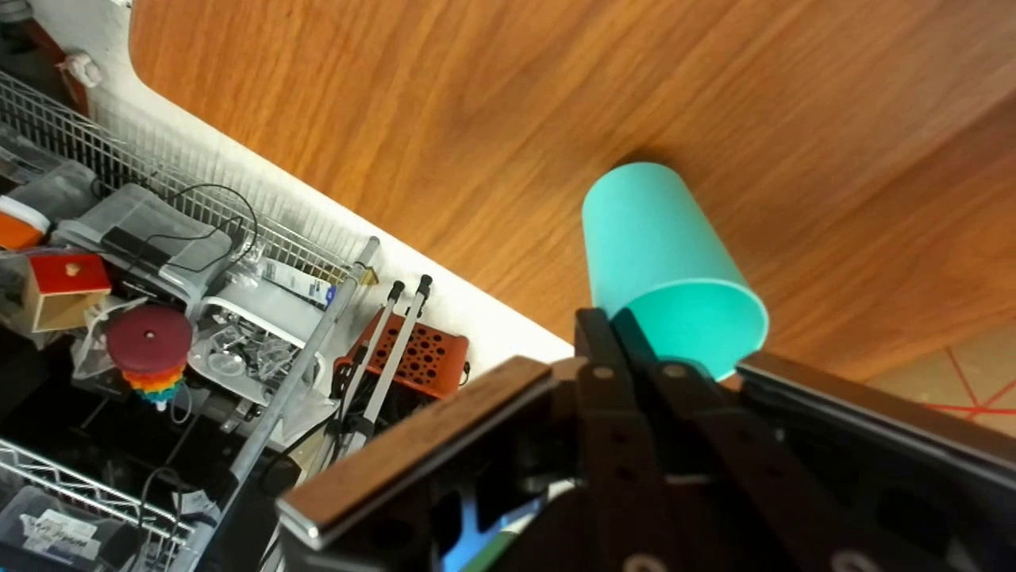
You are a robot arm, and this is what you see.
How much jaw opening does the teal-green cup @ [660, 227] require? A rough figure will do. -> 4 cm
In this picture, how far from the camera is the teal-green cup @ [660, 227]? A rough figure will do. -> 17 cm
